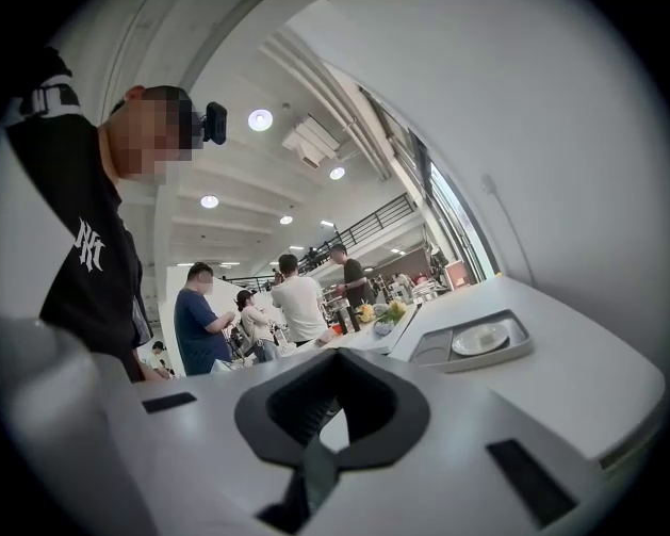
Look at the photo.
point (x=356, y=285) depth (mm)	1766
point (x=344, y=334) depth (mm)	1115
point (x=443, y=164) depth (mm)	1003
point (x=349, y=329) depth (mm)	1181
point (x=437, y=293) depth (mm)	3810
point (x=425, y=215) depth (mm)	4213
